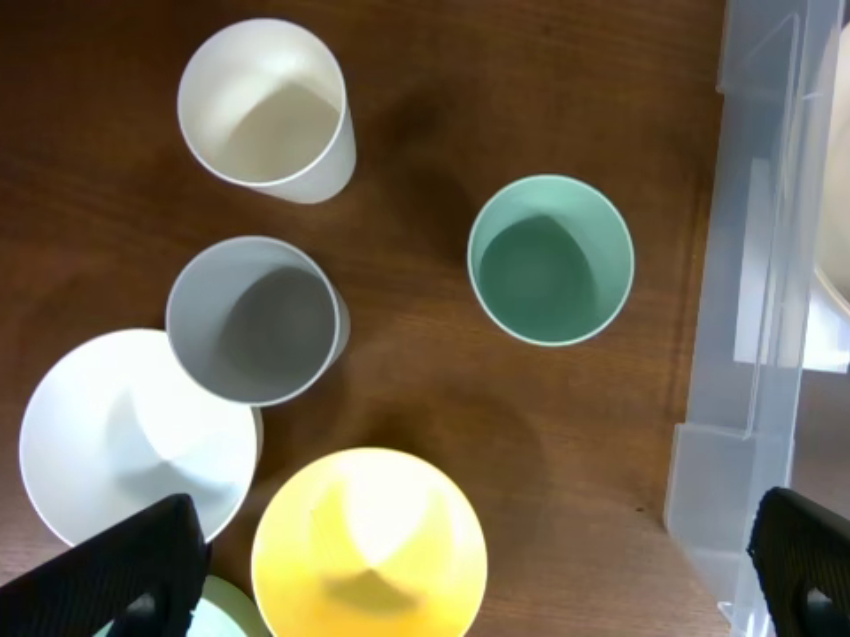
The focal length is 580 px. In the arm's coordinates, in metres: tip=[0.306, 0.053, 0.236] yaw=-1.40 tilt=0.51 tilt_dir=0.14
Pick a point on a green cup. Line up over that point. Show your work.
Green cup: at (549, 257)
Spot straight below the gripper: (473, 400)
Error right in the picture ≈ 0.043 m
Error up in the picture ≈ 0.086 m
Picture right, in the arm's axes = (cos(yaw), sin(yaw)) = (cos(-1.40), sin(-1.40)) = (0.170, -0.985)
Picture up, in the arm's axes = (-sin(yaw), cos(yaw)) = (0.985, 0.170)
Move = error right * picture right + error up * picture up = 0.043 * (0.170, -0.985) + 0.086 * (0.985, 0.170) = (0.092, -0.028) m
Target = tip + move = (0.306, 0.053) + (0.092, -0.028) = (0.398, 0.025) m
Distance to move = sqrt(0.092^2 + (-0.028)^2) = 0.096 m
Lined up to begin with (within 0.02 m)? 0.096 >= 0.02, so no
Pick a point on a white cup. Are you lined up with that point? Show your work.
White cup: at (264, 107)
Spot straight below the gripper: (473, 400)
Error right in the picture ≈ -0.120 m
Error up in the picture ≈ 0.165 m
Picture right, in the arm's axes = (cos(yaw), sin(yaw)) = (cos(-1.40), sin(-1.40)) = (0.170, -0.985)
Picture up, in the arm's axes = (-sin(yaw), cos(yaw)) = (0.985, 0.170)
Move = error right * picture right + error up * picture up = -0.120 * (0.170, -0.985) + 0.165 * (0.985, 0.170) = (0.142, 0.146) m
Target = tip + move = (0.306, 0.053) + (0.142, 0.146) = (0.448, 0.199) m
Distance to move = sqrt(0.142^2 + 0.146^2) = 0.204 m
Lined up (within 0.02 m)? 0.204 >= 0.02, so no
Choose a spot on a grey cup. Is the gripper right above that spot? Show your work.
Grey cup: at (254, 319)
Spot straight below the gripper: (473, 400)
Error right in the picture ≈ -0.127 m
Error up in the picture ≈ 0.046 m
Picture right, in the arm's axes = (cos(yaw), sin(yaw)) = (cos(-1.40), sin(-1.40)) = (0.170, -0.985)
Picture up, in the arm's axes = (-sin(yaw), cos(yaw)) = (0.985, 0.170)
Move = error right * picture right + error up * picture up = -0.127 * (0.170, -0.985) + 0.046 * (0.985, 0.170) = (0.024, 0.133) m
Target = tip + move = (0.306, 0.053) + (0.024, 0.133) = (0.330, 0.186) m
Distance to move = sqrt(0.024^2 + 0.133^2) = 0.135 m
Lined up (within 0.02 m)? 0.135 >= 0.02, so no
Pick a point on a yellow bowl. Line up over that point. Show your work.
Yellow bowl: at (367, 542)
Spot straight below the gripper: (473, 400)
Error right in the picture ≈ -0.061 m
Error up in the picture ≈ -0.083 m
Picture right, in the arm's axes = (cos(yaw), sin(yaw)) = (cos(-1.40), sin(-1.40)) = (0.170, -0.985)
Picture up, in the arm's axes = (-sin(yaw), cos(yaw)) = (0.985, 0.170)
Move = error right * picture right + error up * picture up = -0.061 * (0.170, -0.985) + (-0.083) * (0.985, 0.170) = (-0.092, 0.046) m
Target = tip + move = (0.306, 0.053) + (-0.092, 0.046) = (0.214, 0.099) m
Distance to move = sqrt((-0.092)^2 + 0.046^2) = 0.103 m
Lined up to begin with (within 0.02 m)? 0.103 >= 0.02, so no
